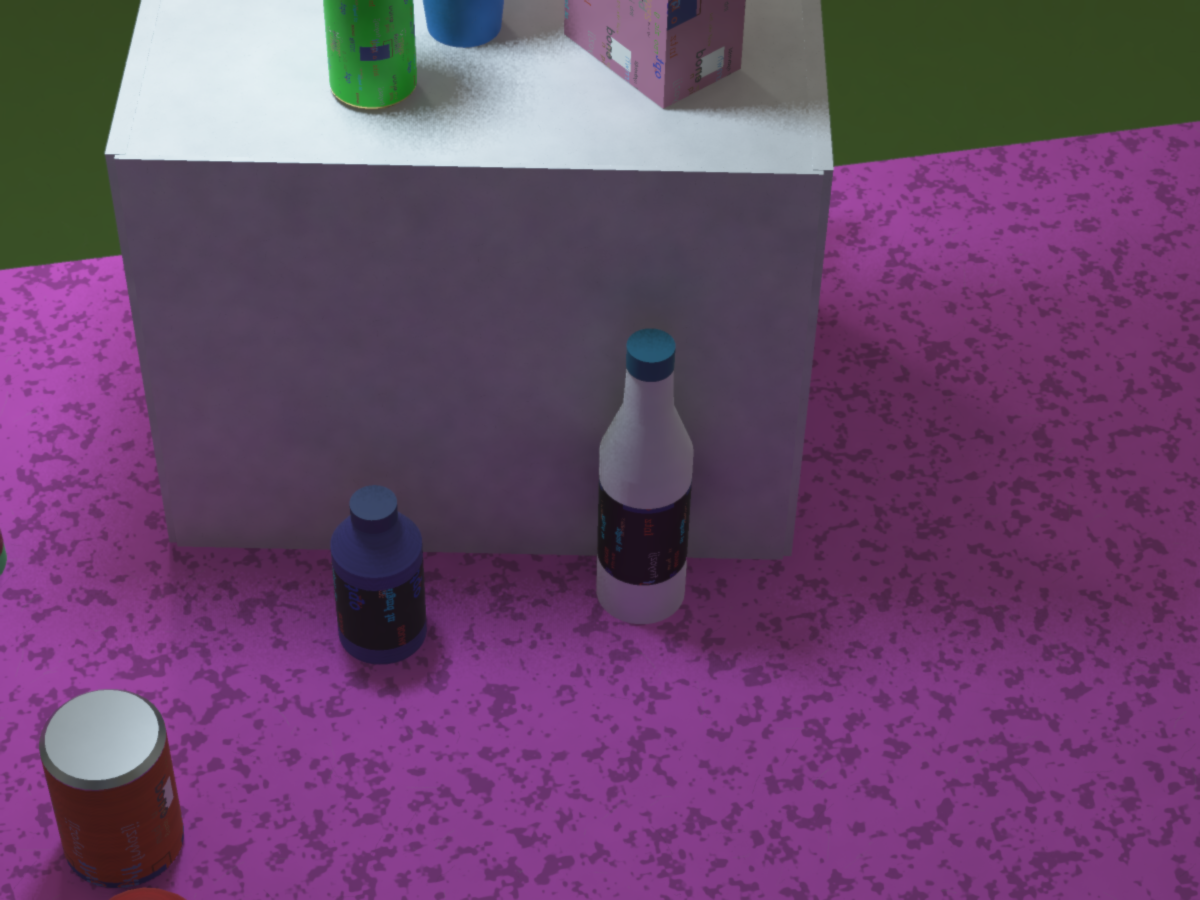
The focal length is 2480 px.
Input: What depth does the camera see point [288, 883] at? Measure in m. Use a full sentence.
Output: The estimated depth of point [288, 883] from the camera is 1.52m.
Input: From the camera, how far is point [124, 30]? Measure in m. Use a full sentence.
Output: Point [124, 30] lies at roughly 3.45m from the camera.
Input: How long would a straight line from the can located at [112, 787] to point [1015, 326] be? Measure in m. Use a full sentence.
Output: The direct distance between the can located at [112, 787] and point [1015, 326] works out to 0.79m.
